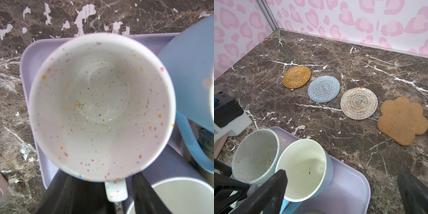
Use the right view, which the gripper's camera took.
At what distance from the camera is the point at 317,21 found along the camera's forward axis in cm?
56.4

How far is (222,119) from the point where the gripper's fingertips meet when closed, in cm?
15.7

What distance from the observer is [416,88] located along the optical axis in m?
0.311

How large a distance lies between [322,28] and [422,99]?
0.510 meters

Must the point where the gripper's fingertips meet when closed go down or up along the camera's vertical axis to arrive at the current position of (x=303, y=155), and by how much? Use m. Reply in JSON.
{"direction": "down", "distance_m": 0.040}

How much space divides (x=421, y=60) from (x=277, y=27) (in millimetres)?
767

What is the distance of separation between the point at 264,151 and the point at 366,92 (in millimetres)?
298

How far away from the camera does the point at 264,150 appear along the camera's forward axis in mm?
298

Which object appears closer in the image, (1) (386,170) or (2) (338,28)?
(1) (386,170)

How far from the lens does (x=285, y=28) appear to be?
72.8 centimetres

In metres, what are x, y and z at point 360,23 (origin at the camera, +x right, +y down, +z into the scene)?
(0.153, -0.306, 0.450)

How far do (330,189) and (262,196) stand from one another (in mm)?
222

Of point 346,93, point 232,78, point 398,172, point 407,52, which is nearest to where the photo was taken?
point 398,172

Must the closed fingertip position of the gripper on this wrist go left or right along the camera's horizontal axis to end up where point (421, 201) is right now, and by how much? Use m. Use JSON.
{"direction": "right", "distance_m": 0.041}

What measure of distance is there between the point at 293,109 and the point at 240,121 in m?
0.218

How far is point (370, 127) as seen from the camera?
0.296m

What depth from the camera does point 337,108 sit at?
35.4 centimetres

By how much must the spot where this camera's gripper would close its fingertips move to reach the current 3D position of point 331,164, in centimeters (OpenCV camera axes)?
(0.7, 5.5, 14.1)

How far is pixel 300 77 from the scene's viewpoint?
1.500ft

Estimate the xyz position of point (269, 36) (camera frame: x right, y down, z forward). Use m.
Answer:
(-0.265, -0.348, 0.693)

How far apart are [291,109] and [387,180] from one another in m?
0.314

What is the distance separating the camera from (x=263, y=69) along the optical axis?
0.550m

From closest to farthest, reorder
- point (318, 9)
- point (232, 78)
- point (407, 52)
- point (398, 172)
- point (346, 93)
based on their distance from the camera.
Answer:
point (398, 172), point (346, 93), point (407, 52), point (318, 9), point (232, 78)

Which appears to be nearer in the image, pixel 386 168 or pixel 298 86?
pixel 386 168

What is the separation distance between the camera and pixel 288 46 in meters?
0.597

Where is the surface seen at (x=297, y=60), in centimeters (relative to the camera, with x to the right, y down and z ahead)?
(-9.3, -18.2, 52.4)

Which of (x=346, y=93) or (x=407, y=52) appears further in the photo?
(x=407, y=52)
